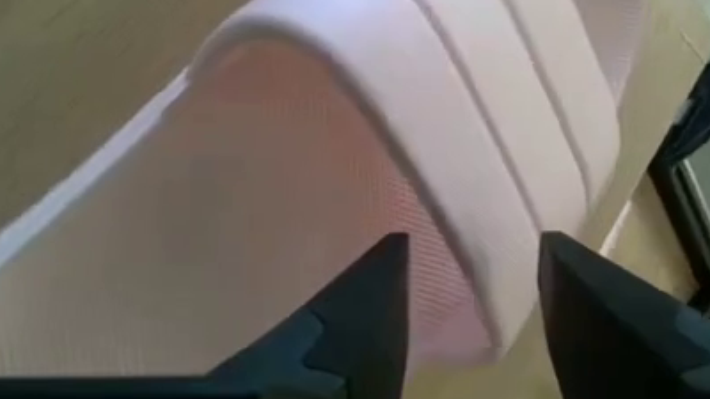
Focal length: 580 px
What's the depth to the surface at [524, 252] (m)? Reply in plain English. The surface at [524, 252] is at a depth of 0.122 meters.
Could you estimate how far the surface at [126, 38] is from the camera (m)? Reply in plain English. The surface at [126, 38] is at a depth of 0.137 meters.
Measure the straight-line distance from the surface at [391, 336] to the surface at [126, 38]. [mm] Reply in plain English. Measured point to point, the surface at [391, 336] and the surface at [126, 38] are 98 millimeters apart.
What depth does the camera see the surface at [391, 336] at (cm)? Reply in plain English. The camera is separated from the surface at [391, 336] by 8.1 centimeters.
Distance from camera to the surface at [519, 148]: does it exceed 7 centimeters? Yes
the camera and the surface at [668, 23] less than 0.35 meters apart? Yes
